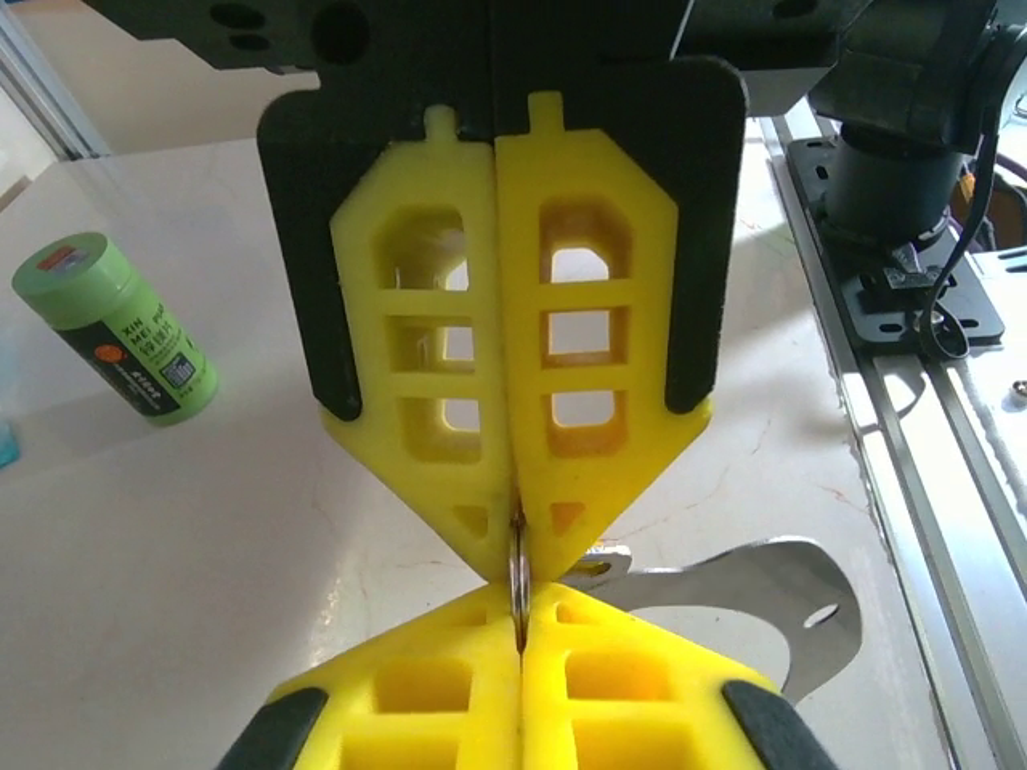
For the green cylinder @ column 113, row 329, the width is 5cm.
